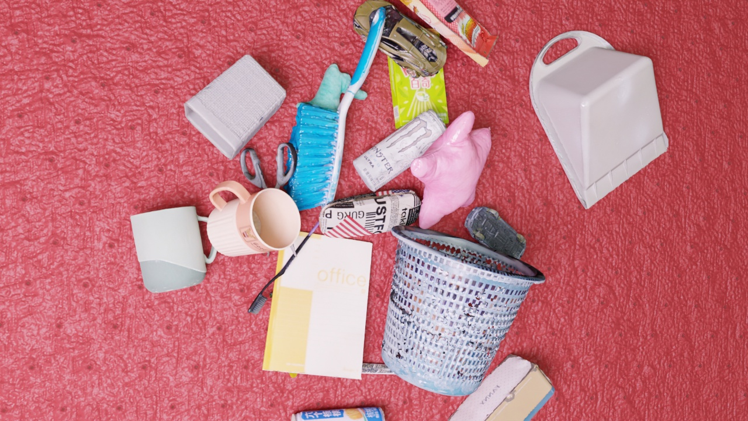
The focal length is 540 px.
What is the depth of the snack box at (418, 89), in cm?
86.3
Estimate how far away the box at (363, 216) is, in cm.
81.4
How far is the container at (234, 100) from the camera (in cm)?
75.7
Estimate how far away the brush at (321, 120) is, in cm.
78.6
